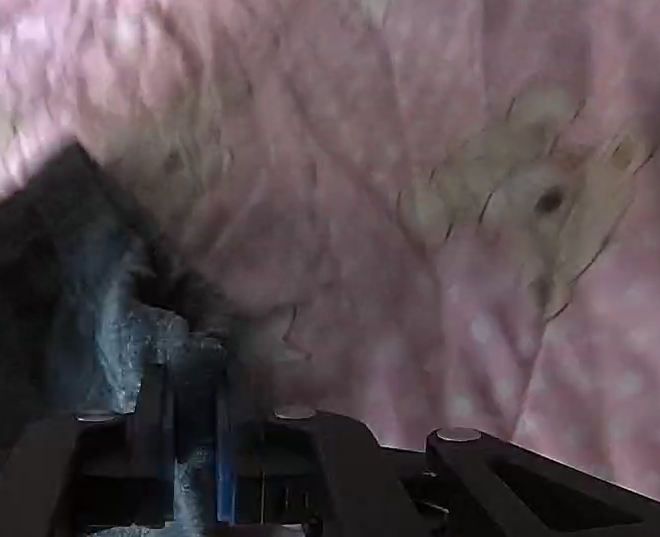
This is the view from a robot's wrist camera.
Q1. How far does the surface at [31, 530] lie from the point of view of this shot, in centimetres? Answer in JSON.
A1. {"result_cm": 6.5}

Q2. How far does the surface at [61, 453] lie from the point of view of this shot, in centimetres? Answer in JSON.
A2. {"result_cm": 8.2}

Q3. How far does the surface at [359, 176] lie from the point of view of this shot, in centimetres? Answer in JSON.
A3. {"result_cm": 20.4}

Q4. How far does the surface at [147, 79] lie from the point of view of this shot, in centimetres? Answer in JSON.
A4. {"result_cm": 27.2}

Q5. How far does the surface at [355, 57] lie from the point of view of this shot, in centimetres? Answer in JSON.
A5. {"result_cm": 22.4}

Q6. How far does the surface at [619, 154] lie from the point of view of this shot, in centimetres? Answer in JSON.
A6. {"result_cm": 16.7}

